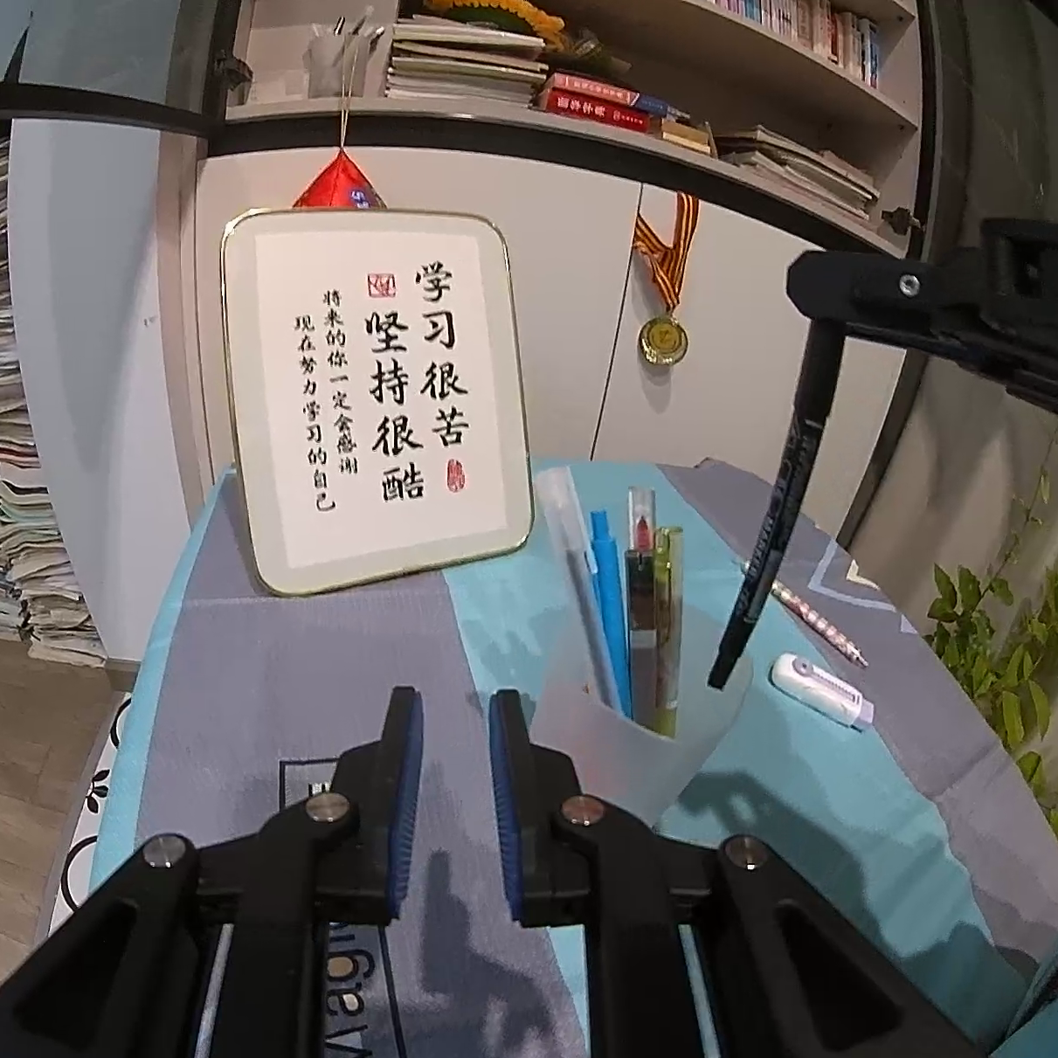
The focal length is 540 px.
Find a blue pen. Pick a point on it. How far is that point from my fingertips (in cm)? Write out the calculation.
Where the fingertips would meet: pixel (461, 710), depth ~ 13.1 cm
Blue pen: pixel (602, 546), depth ~ 18.8 cm
Forward = object depth - fingertip depth = 18.8 - 13.1 = 5.7 cm
Right of the fingertips ~ 5.1 cm
Down from the fingertips ~ -4.3 cm
Total distance = sqrt(forward**2 + right**2 + down**2) = sqrt(5.7**2 + 5.1**2 + (-4.3)**2) = 8.8 cm
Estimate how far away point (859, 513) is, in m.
0.811
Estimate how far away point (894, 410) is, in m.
0.677
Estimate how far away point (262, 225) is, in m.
0.259
